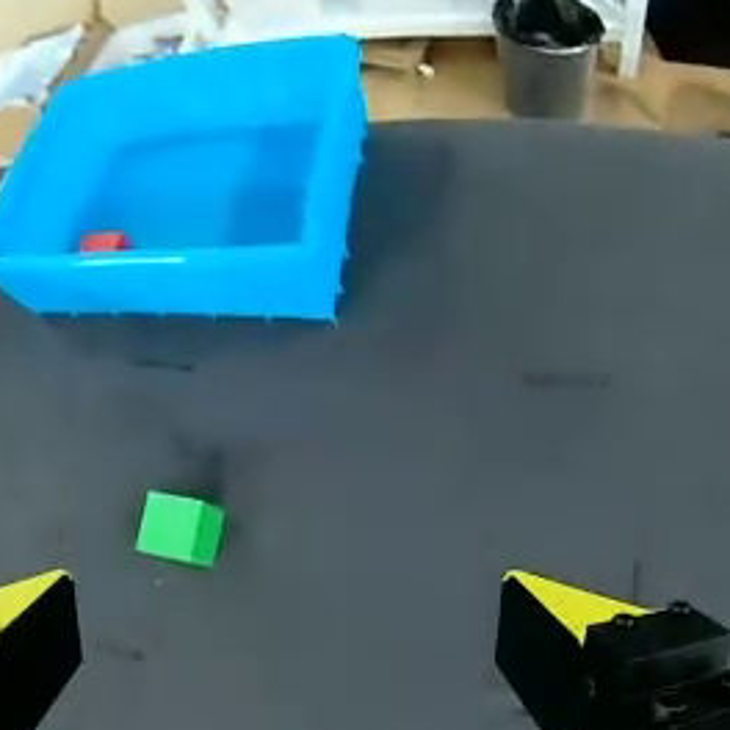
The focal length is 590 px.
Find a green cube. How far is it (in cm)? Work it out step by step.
Position in the image: (183, 529)
Opposite edges: (139, 520), (223, 538)
Span in pixels = sqrt((223 - 139)^2 + (538 - 520)^2) = 86 px
True span ≈ 4.1 cm
Distance from the camera = focal length * true span / span in pixels = 590 * 4.1 / 86 = 28.1 cm
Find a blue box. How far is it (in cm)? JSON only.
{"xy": [167, 286], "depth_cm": 30.0}
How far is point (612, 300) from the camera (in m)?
0.28
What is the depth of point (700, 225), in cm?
27.8
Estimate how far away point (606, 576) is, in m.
0.23
